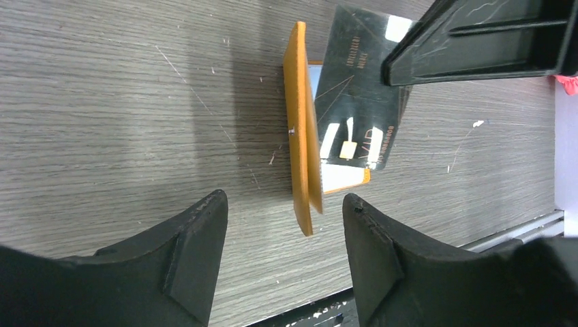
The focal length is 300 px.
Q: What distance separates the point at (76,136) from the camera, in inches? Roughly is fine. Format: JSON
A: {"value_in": 6}
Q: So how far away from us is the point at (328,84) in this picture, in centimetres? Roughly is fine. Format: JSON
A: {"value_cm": 16}
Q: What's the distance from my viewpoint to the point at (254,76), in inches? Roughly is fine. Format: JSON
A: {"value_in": 8}
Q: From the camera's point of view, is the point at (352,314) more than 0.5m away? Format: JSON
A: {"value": false}
